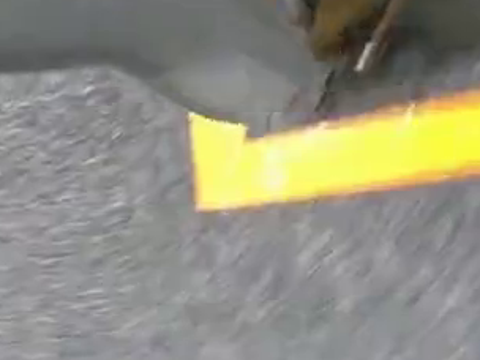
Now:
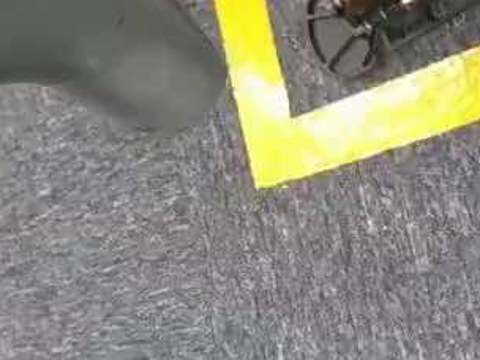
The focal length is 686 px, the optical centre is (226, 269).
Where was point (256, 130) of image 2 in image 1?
[207, 150]
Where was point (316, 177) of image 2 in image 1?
[259, 206]
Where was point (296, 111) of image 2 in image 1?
[247, 139]
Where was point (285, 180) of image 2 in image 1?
[229, 204]
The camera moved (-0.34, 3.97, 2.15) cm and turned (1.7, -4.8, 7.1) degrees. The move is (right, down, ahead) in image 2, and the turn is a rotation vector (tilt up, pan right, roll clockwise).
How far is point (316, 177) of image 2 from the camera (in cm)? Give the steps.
Same point in image 1: (259, 206)
Lens distortion: small
Without the rotation = (259, 206) rotated by (-1.7, 4.8, -7.1) degrees = (310, 219)
Parallax in y = 219 - 177 = 42 px
Pixels from centre = 219 - 269 = -50 px
Depth = (focal length × move down - pixels from centre × move ahead) / parallax = (686 × 3.97 - (-50) × 2.15) / 42 = (2723.42 - (-107.5)) / 42 = 2830.92 / 42 = 67.4 cm
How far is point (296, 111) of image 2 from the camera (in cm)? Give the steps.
Same point in image 1: (247, 139)
Lens distortion: small
Without the rotation = (247, 139) rotated by (-1.7, 4.8, -7.1) degrees = (289, 154)
Parallax in y = 154 - 111 = 43 px
Pixels from centre = 154 - 269 = -115 px
Depth = (focal length × move down - pixels from centre × move ahead) / parallax = (686 × 3.97 - (-115) × 2.15) / 43 = (2723.42 - (-247.25)) / 43 = 2970.67 / 43 = 69.1 cm
